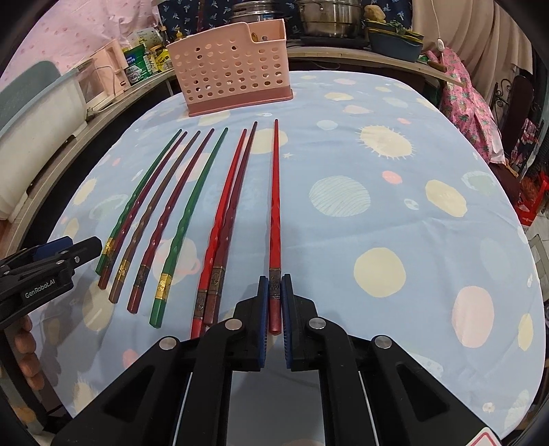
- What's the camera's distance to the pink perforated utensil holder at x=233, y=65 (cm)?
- Maybe 24.6 cm.
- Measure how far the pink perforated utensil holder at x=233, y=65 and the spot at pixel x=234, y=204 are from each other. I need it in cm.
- 24.2 cm
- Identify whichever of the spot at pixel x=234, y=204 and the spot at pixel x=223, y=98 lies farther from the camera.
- The spot at pixel x=223, y=98.
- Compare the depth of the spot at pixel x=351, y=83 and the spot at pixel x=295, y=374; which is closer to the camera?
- the spot at pixel x=295, y=374
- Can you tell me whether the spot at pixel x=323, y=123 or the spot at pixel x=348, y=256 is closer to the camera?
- the spot at pixel x=348, y=256
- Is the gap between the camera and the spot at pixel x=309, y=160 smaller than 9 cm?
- No
